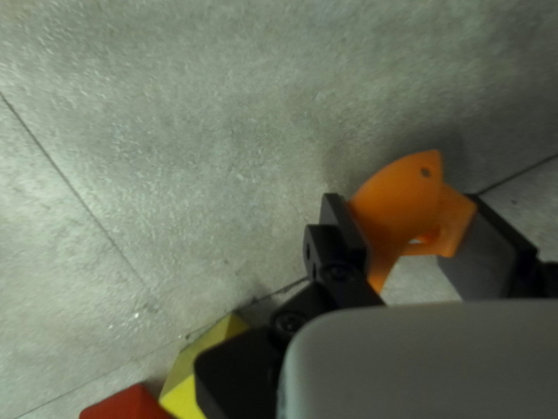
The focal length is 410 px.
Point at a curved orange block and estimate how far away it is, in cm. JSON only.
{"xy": [412, 213], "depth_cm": 14.0}
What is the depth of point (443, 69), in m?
0.159
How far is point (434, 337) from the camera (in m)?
0.074
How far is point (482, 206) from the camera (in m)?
0.141
